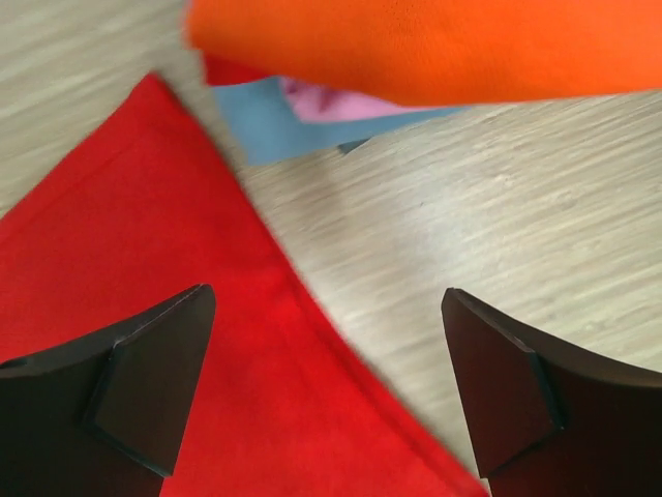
Find the depth of the surface at (x=403, y=479). Reply in plain English.
About 305 millimetres.
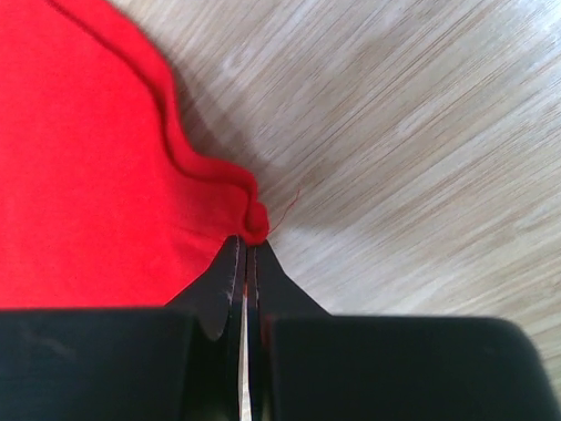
Find the depth of the surface at (x=343, y=143). Reply in plain English.
About 140 millimetres.
